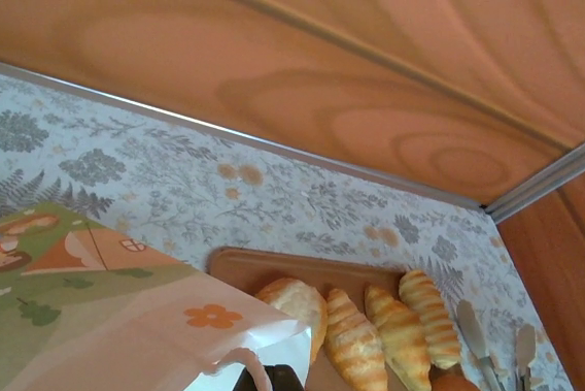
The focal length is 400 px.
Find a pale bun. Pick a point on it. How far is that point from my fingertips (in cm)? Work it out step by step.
Where the fingertips would meet: pixel (266, 383), depth: about 9.6 cm
Pale bun: pixel (291, 296), depth: about 44.4 cm
Ahead = object depth - fingertip depth = 44.4 - 9.6 = 34.8 cm
Right of the fingertips: about 3.4 cm
Down from the fingertips: about 2.4 cm
Total distance = sqrt(ahead^2 + right^2 + down^2) = sqrt(34.8^2 + 3.4^2 + 2.4^2) = 35.0 cm
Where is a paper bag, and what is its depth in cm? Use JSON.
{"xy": [71, 382], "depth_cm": 13.3}
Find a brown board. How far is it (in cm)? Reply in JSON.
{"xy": [248, 270], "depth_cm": 50.5}
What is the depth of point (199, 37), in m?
0.524
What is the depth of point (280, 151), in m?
0.668
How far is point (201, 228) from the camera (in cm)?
50.8
